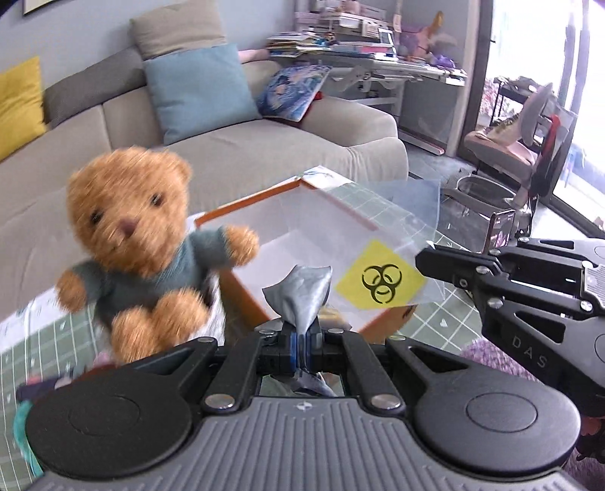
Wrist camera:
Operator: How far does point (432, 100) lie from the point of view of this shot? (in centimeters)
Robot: 179.2
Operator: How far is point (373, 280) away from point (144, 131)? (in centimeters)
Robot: 117.6
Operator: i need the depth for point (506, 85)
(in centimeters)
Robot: 117.4
